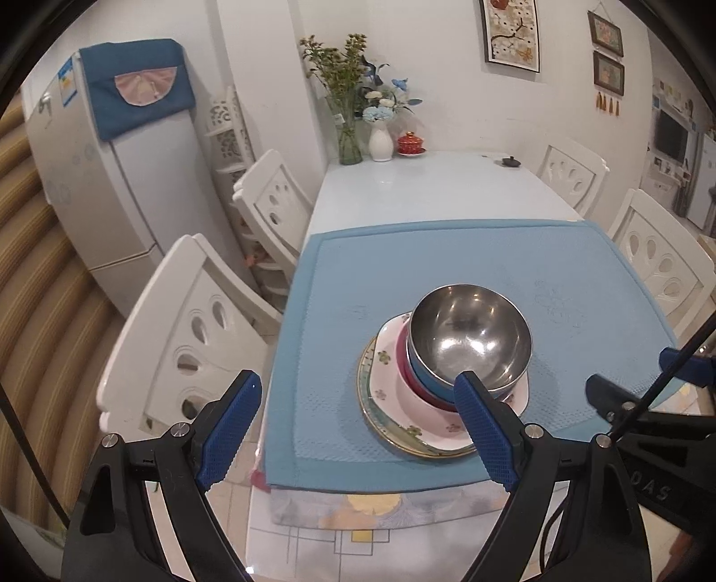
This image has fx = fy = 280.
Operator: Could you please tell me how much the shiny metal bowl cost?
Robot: Sorry, I can't tell its price.
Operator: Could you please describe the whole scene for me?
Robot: This is an indoor dining area with a white table partly covered by a blue mat, on which bowls and plates are stacked with a shiny metal bowl on top. White chairs surround the table, and vases with flowers and greenery stand at its far end near a wall with framed pictures. A refrigerator with a blue cloth cover is on the left, and black gripper parts with blue pads are visible in the foreground.
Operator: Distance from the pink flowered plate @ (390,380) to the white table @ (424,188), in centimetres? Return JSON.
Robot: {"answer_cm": 60.2}
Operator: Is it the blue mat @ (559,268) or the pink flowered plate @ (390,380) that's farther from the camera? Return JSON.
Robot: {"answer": "blue mat"}
